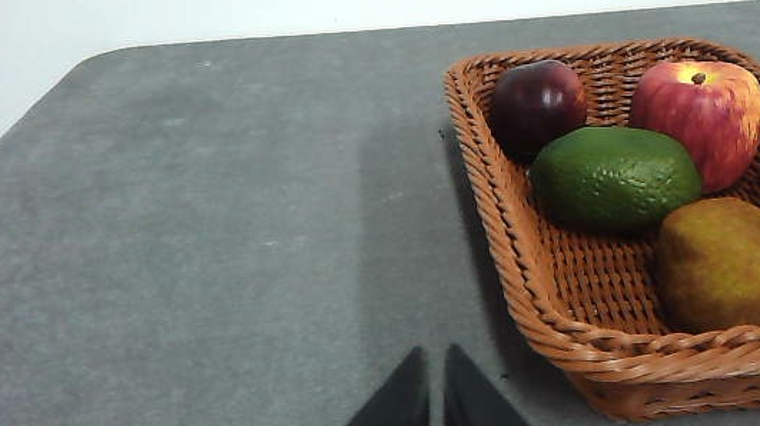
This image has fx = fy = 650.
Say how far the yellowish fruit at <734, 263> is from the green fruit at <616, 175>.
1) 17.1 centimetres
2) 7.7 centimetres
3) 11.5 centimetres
2) 7.7 centimetres
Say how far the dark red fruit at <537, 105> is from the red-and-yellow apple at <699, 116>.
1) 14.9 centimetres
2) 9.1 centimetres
2) 9.1 centimetres
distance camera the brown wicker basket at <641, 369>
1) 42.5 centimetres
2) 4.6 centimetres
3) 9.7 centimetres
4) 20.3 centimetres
4) 20.3 centimetres
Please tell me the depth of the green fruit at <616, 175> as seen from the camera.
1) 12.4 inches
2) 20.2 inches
1) 12.4 inches
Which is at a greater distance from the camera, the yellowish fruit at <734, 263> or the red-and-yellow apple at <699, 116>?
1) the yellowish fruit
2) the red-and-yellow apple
2) the red-and-yellow apple
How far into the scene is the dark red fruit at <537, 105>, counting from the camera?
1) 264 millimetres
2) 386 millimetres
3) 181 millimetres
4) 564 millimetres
2) 386 millimetres
